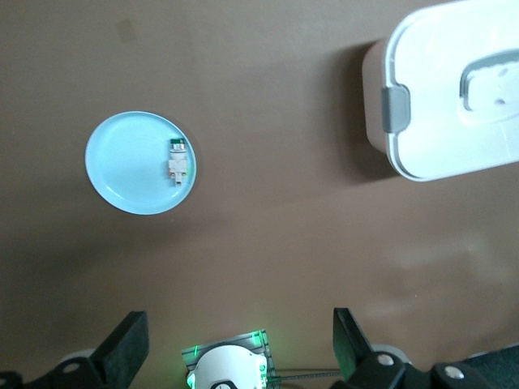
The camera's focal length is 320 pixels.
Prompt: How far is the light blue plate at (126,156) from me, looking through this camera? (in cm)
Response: 55.3

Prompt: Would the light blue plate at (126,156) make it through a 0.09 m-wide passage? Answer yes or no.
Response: no

